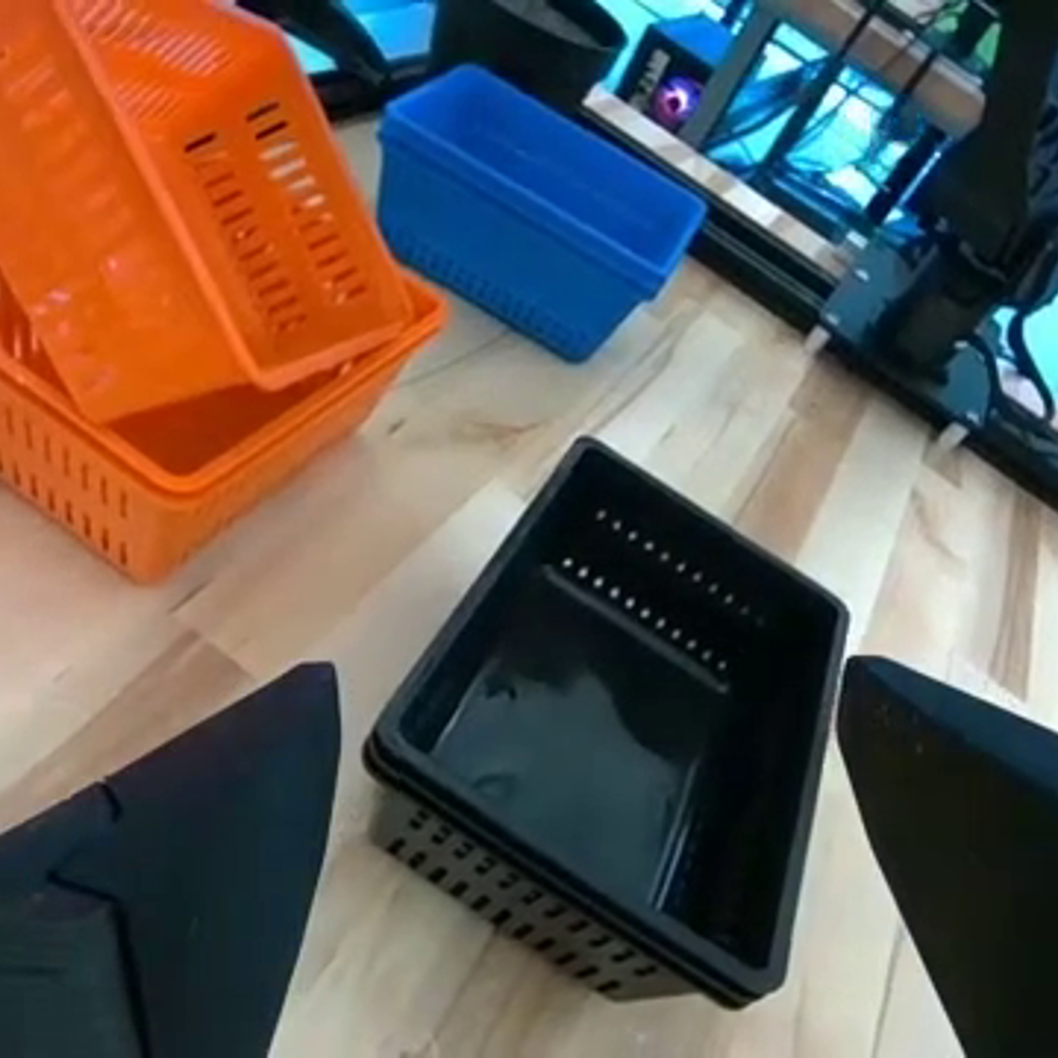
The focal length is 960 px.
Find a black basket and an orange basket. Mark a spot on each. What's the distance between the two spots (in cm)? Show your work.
Black basket: at (595, 750), depth ~ 31.8 cm
Orange basket: at (98, 107), depth ~ 21.2 cm
Difference across the image ~ 20.7 cm
Depth difference = 31.8 - 21.2 = 10.6 cm
Distance = sqrt(difference across the image**2 + depth difference**2) = sqrt(20.7**2 + 10.6**2) = 23.3 cm
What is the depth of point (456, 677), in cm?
29.0
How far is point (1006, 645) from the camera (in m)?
0.487
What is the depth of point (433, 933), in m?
0.263
